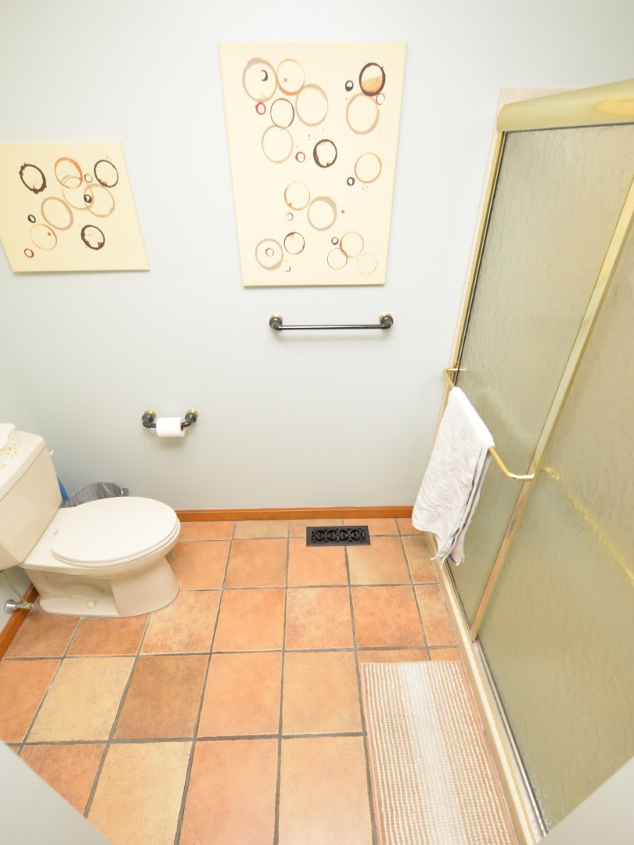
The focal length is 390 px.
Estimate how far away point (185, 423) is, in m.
1.842
